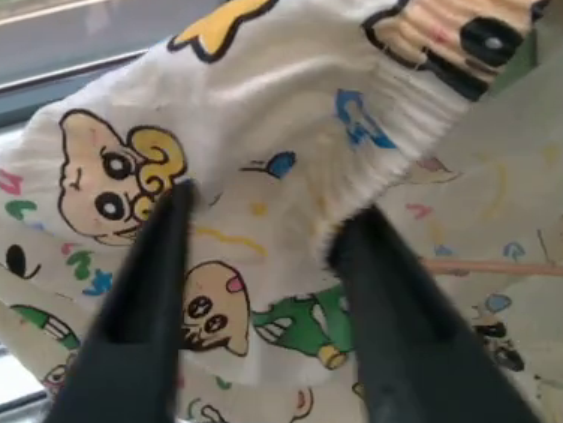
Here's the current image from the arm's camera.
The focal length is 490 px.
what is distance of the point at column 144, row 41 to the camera 1190 mm
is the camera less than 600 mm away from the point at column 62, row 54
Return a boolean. false
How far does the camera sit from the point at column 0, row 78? 1121 mm
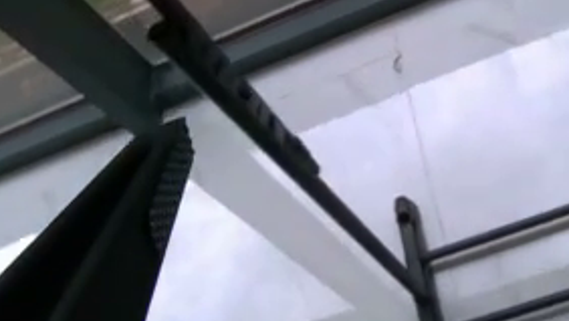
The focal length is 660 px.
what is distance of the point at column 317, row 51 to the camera 1395 mm
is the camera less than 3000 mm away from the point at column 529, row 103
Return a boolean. true
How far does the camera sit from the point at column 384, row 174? 1201 mm
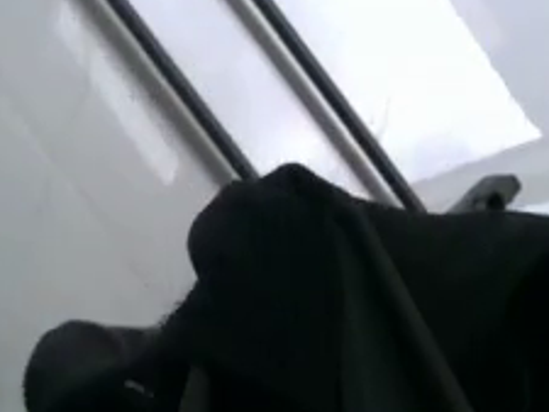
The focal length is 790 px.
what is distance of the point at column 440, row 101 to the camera 913 mm
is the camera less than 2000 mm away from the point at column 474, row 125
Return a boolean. true
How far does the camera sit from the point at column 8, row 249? 736 mm
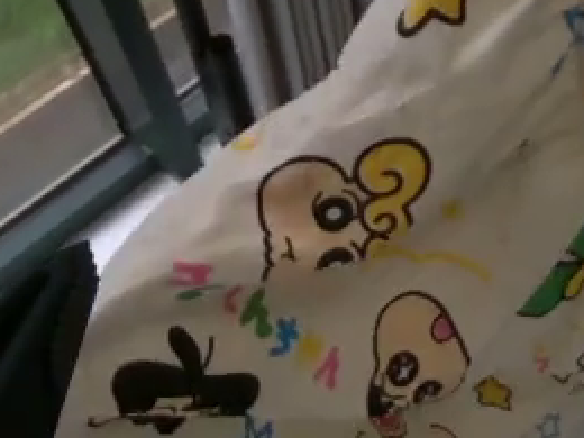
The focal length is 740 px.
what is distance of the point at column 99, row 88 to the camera 1358 mm
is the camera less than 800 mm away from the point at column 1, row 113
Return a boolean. false
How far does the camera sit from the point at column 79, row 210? 1360 mm
